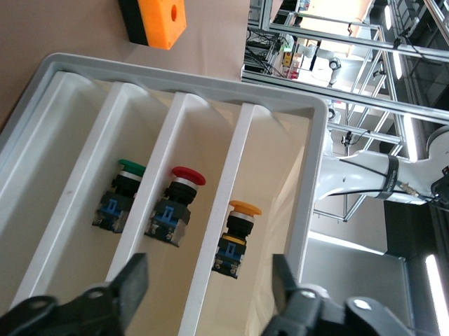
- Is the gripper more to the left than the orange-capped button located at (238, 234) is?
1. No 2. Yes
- 2
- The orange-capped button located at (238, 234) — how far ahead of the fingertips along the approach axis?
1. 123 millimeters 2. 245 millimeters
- 1
